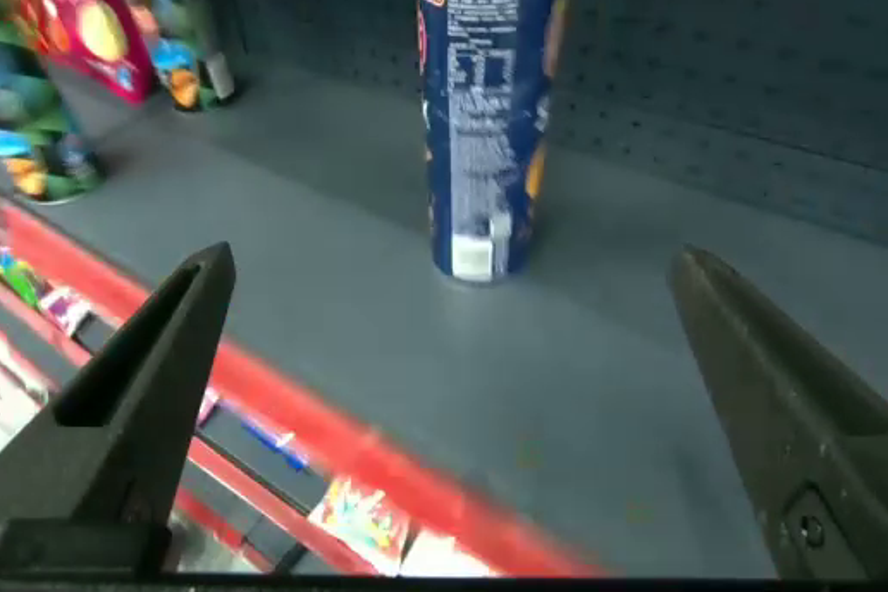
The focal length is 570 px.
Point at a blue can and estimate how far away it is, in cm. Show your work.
Location: (491, 119)
Opposite edges: (425, 128), (548, 128)
Size in the image = 548 − 425 = 123 px
True size ≈ 5.9 cm
Depth = focal length × true size / size in the image = 570 × 5.9 / 123 = 27.3 cm
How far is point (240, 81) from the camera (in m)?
0.57
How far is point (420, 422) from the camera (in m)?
0.31
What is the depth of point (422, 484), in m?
0.29
